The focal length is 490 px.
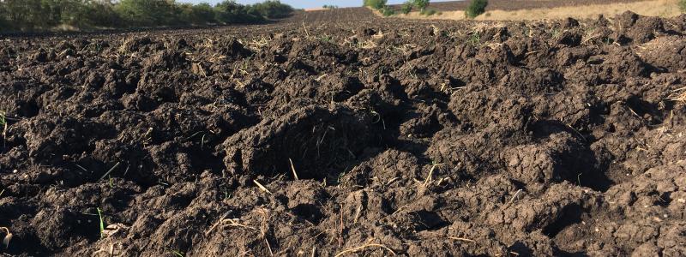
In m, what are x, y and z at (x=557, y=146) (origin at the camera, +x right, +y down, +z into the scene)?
(1.69, 0.15, 3.83)

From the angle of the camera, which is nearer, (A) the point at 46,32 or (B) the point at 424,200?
(B) the point at 424,200

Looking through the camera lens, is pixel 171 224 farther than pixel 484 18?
No

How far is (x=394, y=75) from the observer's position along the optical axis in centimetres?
615

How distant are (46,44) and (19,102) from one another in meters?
8.04

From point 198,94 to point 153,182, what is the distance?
1595 millimetres

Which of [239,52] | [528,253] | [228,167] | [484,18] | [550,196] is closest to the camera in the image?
[528,253]

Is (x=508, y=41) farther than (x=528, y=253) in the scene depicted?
Yes

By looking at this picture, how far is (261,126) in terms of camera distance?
390 cm

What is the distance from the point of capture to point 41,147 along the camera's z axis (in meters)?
3.79

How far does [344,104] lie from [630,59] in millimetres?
3810

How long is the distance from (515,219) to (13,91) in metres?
5.17

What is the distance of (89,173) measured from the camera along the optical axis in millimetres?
3674

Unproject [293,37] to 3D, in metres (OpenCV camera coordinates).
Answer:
(-1.16, -2.14, 11.41)

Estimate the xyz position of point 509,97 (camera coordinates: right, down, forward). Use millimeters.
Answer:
(1578, -296, 4602)

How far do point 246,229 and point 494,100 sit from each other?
2.74m

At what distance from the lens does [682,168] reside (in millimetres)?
3367

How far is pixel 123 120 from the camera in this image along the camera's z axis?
423 cm

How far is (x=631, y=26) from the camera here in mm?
9188

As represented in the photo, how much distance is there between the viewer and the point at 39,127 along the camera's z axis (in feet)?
13.2

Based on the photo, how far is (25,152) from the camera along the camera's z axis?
380cm

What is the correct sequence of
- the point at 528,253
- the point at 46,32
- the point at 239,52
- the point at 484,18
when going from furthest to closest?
the point at 484,18
the point at 46,32
the point at 239,52
the point at 528,253

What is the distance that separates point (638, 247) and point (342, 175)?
6.48ft
